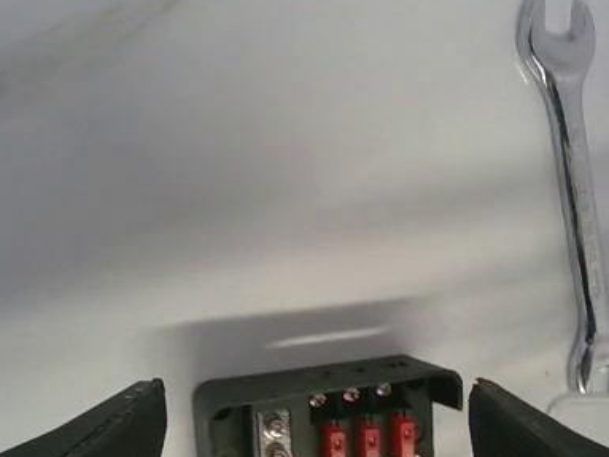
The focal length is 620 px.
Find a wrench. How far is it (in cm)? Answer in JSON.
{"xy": [558, 59], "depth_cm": 24.8}
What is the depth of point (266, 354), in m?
0.223
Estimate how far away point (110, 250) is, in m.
0.200
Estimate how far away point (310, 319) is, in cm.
22.7
